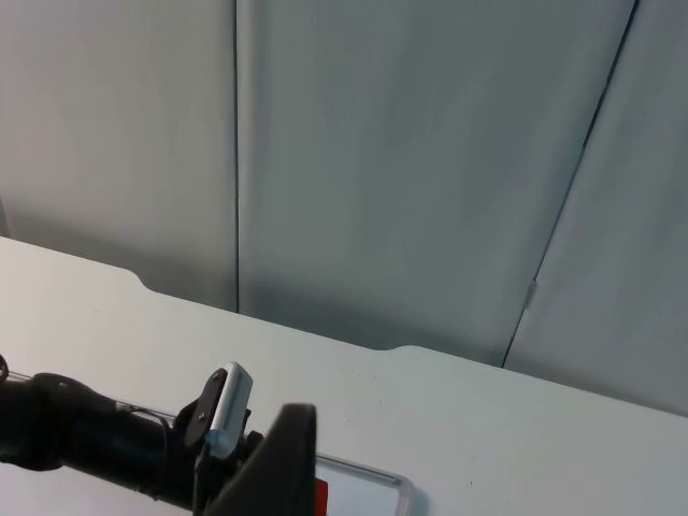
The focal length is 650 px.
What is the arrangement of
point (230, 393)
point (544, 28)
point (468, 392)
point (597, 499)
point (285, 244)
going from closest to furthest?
point (230, 393)
point (544, 28)
point (597, 499)
point (468, 392)
point (285, 244)

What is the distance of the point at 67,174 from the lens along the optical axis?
0.952 meters

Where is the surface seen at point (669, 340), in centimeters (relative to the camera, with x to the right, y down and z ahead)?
(40.0, 7.8, 81.2)

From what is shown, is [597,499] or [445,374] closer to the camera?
[597,499]

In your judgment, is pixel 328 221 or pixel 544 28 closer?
pixel 544 28

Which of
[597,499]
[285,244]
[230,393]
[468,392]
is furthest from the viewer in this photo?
[285,244]

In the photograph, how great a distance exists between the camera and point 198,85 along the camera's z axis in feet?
2.608

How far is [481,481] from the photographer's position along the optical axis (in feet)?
2.437

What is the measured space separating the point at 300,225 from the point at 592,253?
1.203 feet

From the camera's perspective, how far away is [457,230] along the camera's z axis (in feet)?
2.644

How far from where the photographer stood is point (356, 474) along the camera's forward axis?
0.725 metres

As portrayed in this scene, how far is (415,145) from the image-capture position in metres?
0.753

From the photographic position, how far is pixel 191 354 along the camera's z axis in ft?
2.773

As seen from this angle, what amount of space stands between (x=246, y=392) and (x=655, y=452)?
1.782ft

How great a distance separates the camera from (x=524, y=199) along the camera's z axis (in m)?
0.754

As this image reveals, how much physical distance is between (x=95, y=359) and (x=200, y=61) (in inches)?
15.19

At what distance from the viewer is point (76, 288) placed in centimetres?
92.1

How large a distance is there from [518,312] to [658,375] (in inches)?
7.65

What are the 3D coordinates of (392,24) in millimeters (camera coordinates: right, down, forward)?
(51, -261, 679)

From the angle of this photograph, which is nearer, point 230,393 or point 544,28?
point 230,393

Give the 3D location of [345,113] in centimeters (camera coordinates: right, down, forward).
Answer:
(0.3, -18.9, 75.5)

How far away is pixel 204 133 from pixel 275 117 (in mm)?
106

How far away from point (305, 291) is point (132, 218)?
277mm
